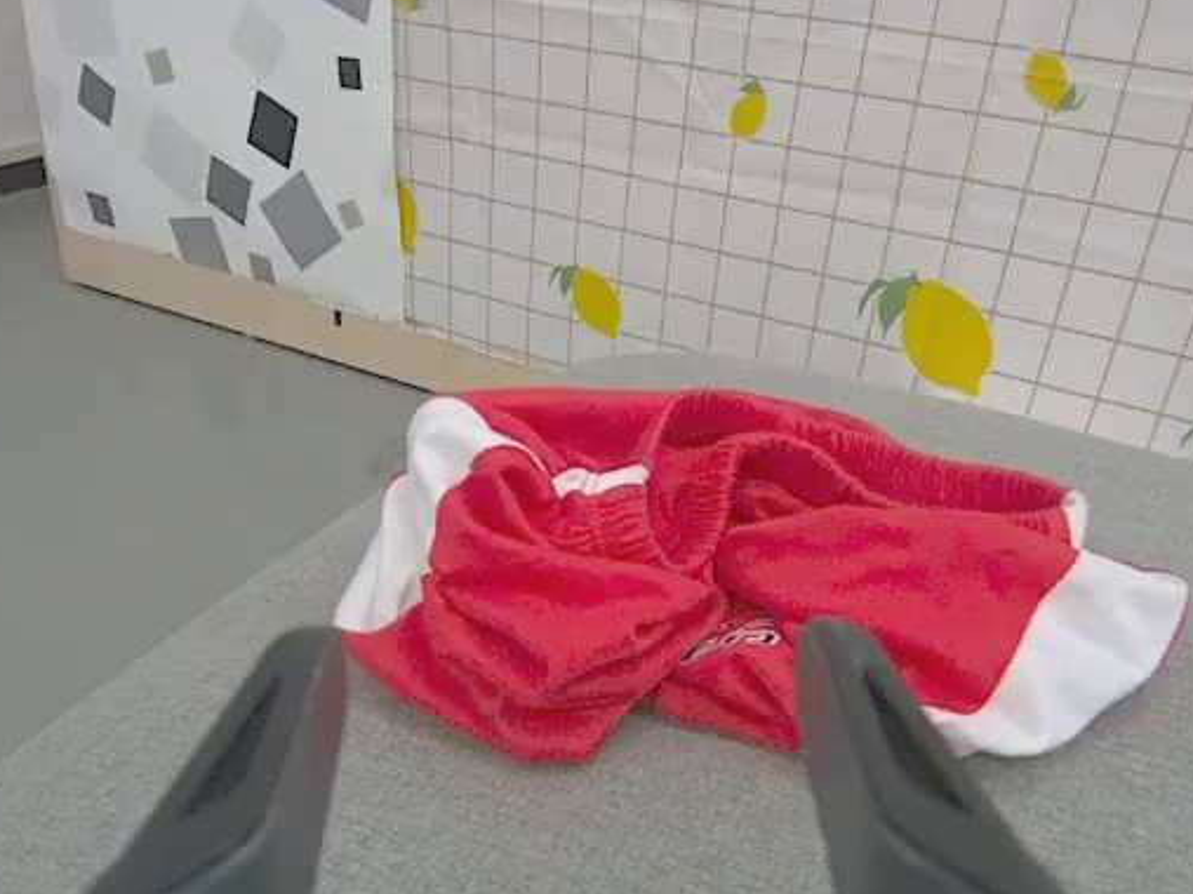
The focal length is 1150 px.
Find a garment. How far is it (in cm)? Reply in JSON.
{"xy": [617, 542], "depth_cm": 30.2}
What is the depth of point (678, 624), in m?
0.305
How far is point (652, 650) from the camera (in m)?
0.298
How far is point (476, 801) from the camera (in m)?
0.294
